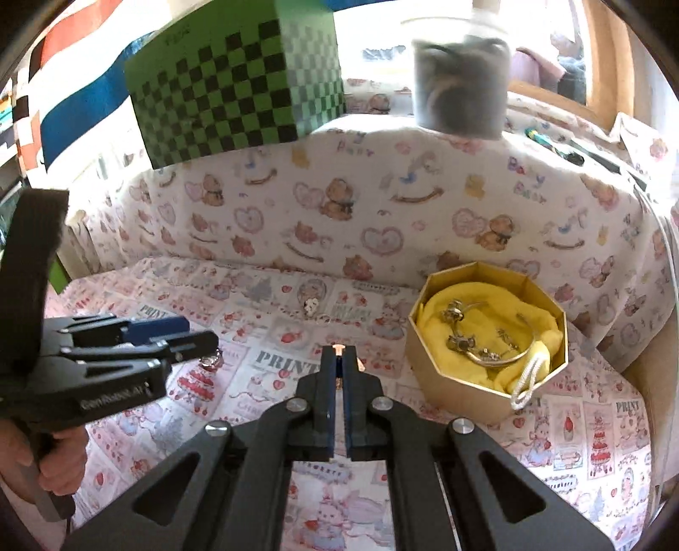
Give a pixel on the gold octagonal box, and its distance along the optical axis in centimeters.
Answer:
(487, 339), 16.7 centimeters

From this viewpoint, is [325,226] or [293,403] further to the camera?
[325,226]

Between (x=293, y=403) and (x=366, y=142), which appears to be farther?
(x=366, y=142)

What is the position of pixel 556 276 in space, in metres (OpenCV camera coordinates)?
(0.200, -0.009, 0.174)

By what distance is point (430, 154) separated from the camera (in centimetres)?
15.4

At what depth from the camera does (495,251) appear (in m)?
0.188

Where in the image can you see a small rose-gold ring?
(340, 349)

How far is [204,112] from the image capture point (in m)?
0.147

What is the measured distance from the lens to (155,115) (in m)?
0.151

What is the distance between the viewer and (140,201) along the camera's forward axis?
26.9cm

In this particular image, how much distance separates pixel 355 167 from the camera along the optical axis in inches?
7.02

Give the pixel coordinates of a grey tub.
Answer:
[460, 81]

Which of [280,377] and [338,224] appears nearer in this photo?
[280,377]

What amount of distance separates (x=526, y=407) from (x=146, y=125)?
394mm

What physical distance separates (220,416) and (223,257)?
19.4 cm

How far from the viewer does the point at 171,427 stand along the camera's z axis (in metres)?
0.148

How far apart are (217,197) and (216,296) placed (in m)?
0.102

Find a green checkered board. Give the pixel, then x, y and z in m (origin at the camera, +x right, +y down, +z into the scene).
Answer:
(238,81), at (-0.067, -0.139, 0.126)

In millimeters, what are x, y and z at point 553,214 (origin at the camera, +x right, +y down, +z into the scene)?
(160, -53, 138)

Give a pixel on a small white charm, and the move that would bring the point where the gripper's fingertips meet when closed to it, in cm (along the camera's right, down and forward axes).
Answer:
[312,306], offset (-2.3, -1.8, 10.1)

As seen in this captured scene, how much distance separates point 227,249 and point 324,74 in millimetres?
214

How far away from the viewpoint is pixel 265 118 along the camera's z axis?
14.6cm
